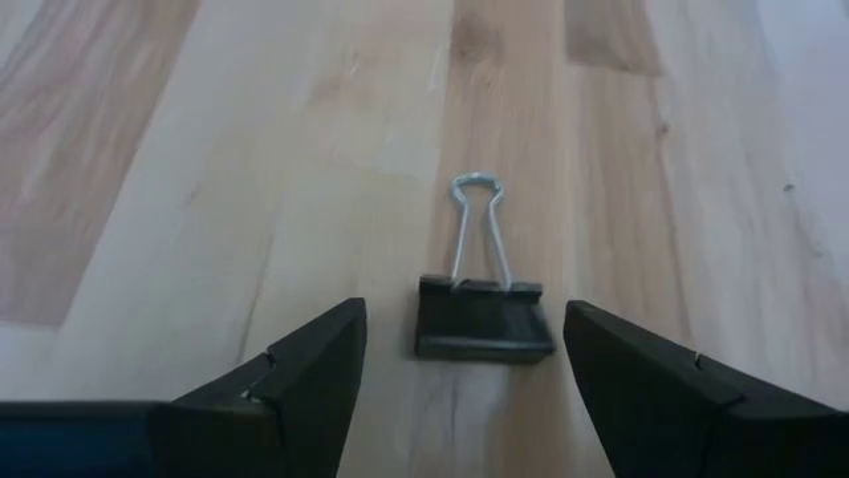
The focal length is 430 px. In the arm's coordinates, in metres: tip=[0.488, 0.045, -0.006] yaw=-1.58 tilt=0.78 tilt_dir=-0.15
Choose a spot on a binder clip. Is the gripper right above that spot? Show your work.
Binder clip: pixel (483, 316)
Where the gripper would land: (466, 317)
Gap right in the image ≈ 0.005 m
Gap up in the image ≈ 0.001 m
Image right, in the arm's axes = (cos(yaw), sin(yaw)) = (cos(-1.58), sin(-1.58)) = (-0.009, -1.000)
Image up, in the arm's axes = (-sin(yaw), cos(yaw)) = (1.000, -0.009)
Move = gap right * image right + gap up * image up = 0.005 * (-0.009, -1.000) + 0.001 * (1.000, -0.009) = (0.001, -0.005) m
New position = tip + move = (0.488, 0.045) + (0.001, -0.005) = (0.489, 0.040) m
Distance to move = sqrt(0.001^2 + (-0.005)^2) = 0.005 m
Lined up (within 0.02 m)? 0.005 < 0.02, so yes
